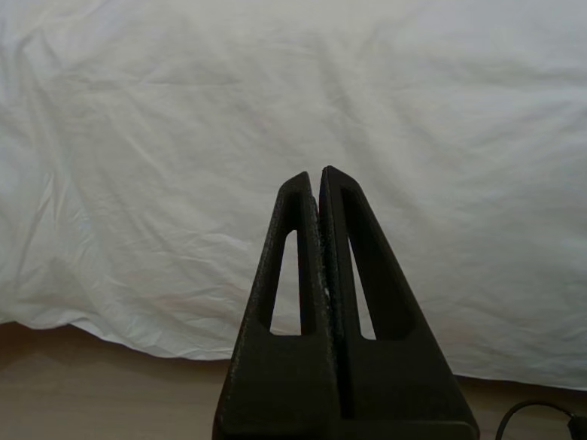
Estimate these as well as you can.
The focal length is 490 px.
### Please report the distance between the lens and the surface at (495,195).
0.469 metres

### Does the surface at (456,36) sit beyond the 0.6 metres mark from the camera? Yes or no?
no

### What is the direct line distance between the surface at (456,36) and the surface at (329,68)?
0.121 metres

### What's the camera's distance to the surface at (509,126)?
0.456 metres

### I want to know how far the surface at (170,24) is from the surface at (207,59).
0.056 metres

